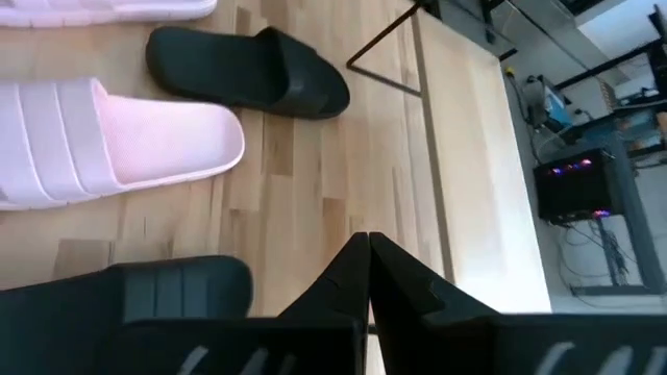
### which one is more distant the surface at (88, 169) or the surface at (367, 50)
surface at (367, 50)

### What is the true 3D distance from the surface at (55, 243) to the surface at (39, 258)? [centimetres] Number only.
1.5

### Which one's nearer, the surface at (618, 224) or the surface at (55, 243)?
surface at (55, 243)

